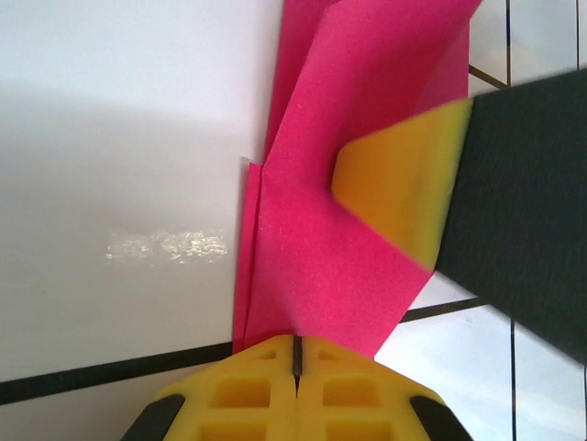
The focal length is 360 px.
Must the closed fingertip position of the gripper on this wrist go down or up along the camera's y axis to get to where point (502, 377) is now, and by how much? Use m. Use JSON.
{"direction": "down", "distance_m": 0.036}

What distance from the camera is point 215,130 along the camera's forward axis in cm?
8.5

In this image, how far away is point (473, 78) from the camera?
0.504ft

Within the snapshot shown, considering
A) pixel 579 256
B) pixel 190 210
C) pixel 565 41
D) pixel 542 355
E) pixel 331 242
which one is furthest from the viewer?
pixel 565 41

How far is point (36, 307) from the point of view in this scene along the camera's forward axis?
0.064 metres

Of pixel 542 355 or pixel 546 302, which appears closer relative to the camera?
pixel 546 302

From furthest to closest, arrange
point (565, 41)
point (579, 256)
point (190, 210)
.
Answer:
point (565, 41) > point (190, 210) > point (579, 256)

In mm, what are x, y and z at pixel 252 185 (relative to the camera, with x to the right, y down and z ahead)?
(-10, -9, 89)

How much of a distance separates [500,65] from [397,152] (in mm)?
128

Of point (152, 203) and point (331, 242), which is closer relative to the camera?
point (152, 203)

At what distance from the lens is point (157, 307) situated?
76 mm

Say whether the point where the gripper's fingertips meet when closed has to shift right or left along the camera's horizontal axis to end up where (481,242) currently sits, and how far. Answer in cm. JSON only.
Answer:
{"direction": "right", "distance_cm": 3.4}

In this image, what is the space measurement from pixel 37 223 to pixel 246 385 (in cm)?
4.8

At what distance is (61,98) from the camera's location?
6.7cm

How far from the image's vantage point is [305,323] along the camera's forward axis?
0.098m

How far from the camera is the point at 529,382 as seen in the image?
0.179 meters

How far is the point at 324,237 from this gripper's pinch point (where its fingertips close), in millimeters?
32

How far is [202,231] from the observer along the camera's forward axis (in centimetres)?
8.2

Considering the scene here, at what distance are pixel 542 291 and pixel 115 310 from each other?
0.080m

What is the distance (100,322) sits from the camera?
70 millimetres

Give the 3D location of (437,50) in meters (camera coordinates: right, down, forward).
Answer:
(0.053, -0.062, 0.130)

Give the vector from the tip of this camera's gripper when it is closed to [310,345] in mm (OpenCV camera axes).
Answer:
(3, -6, -10)

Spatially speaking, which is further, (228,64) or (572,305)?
(228,64)

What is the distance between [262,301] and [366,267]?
37 millimetres

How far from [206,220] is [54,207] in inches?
1.17

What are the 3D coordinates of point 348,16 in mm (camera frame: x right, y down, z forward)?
(17, -60, 104)

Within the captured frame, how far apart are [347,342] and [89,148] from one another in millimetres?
83
